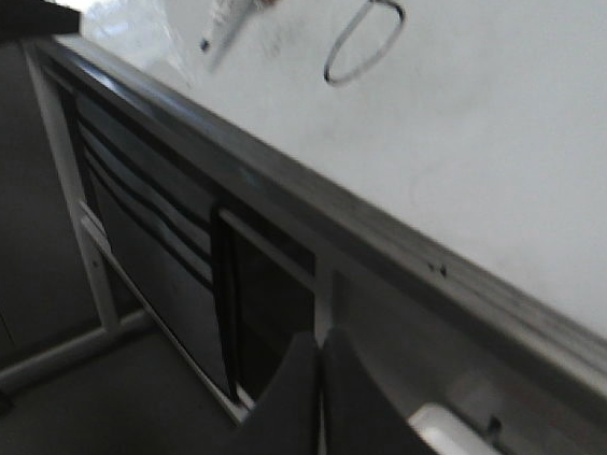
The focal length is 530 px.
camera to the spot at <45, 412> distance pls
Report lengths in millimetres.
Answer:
Roughly 1151 millimetres from the viewpoint.
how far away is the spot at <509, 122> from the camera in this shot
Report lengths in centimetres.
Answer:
Around 22.2 centimetres.
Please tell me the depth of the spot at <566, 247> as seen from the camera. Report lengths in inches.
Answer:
About 7.7 inches from the camera.
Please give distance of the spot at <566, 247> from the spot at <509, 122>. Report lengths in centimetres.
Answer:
Around 6.0 centimetres.
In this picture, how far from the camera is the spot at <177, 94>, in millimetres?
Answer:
394 millimetres or so.
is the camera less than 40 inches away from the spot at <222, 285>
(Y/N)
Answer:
Y
